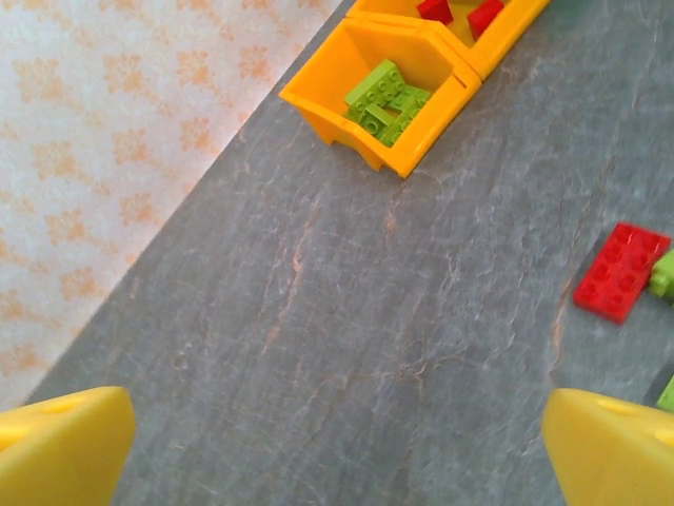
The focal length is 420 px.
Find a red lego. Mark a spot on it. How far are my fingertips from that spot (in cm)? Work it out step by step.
Where the fingertips would meet: at (337, 407), depth ~ 9.4 cm
Red lego: at (622, 271), depth ~ 27.2 cm
Ahead = object depth - fingertip depth = 27.2 - 9.4 = 17.8 cm
Right of the fingertips ~ 19.2 cm
Down from the fingertips ~ -2.3 cm
Distance = sqrt(ahead**2 + right**2 + down**2) = sqrt(17.8**2 + 19.2**2 + (-2.3)**2) = 26.3 cm
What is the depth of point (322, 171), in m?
0.496
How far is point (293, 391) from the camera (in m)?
0.385
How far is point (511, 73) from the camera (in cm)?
41.4
